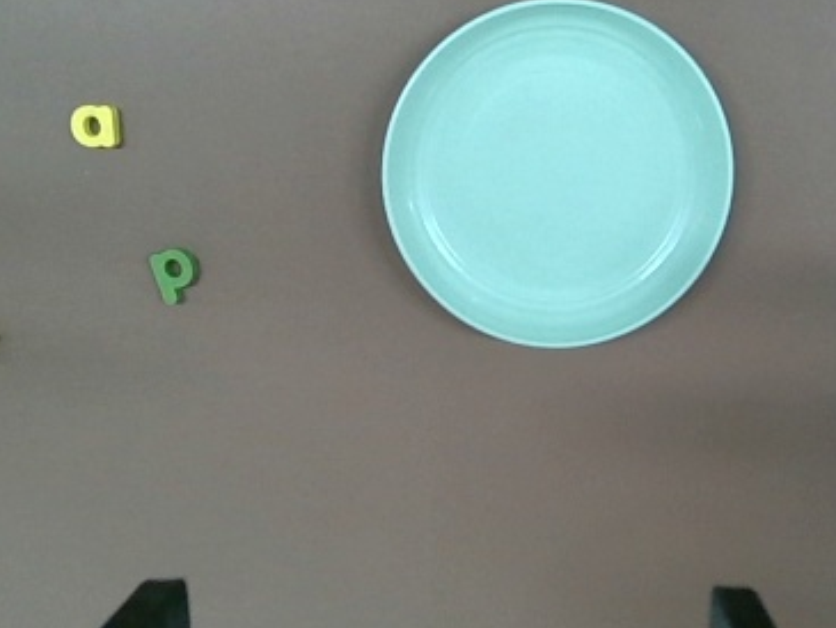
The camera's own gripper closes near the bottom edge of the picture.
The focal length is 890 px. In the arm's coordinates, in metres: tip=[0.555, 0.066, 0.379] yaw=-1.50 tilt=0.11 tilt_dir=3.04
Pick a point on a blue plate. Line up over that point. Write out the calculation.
Blue plate: pixel (560, 159)
Going straight down, the gripper lands at: (503, 243)
Error right in the image ≈ 0.034 m
Error up in the image ≈ 0.050 m
Image right, in the arm's axes = (cos(yaw), sin(yaw)) = (cos(-1.50), sin(-1.50)) = (0.071, -0.997)
Image up, in the arm's axes = (-sin(yaw), cos(yaw)) = (0.997, 0.071)
Move = error right × image right + error up × image up = 0.034 × (0.071, -0.997) + 0.050 × (0.997, 0.071) = (0.052, -0.030) m
Goal = tip + move = (0.555, 0.066) + (0.052, -0.030) = (0.607, 0.036) m
Length of the move = √(0.052² + (-0.030)²) = 0.060 m
Already lined up (within 0.02 m)? 0.060 ≥ 0.02, so no
